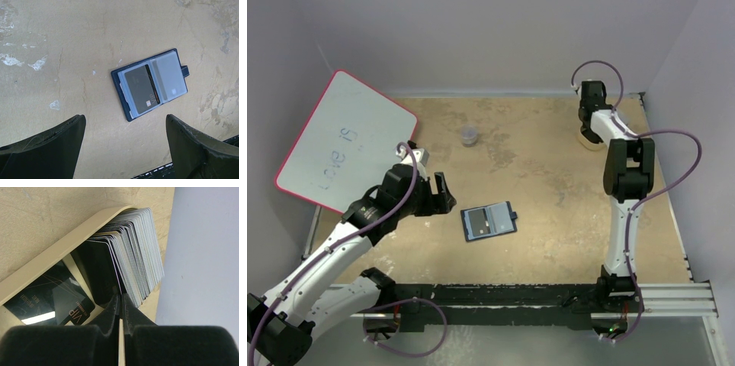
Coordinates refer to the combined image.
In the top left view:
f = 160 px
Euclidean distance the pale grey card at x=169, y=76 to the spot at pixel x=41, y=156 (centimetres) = 29
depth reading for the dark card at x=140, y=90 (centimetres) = 31
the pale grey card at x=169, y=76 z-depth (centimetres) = 33
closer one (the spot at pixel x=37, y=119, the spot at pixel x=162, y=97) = spot at pixel x=37, y=119
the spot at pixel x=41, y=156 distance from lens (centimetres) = 8
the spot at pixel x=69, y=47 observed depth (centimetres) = 27
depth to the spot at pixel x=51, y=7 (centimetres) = 26
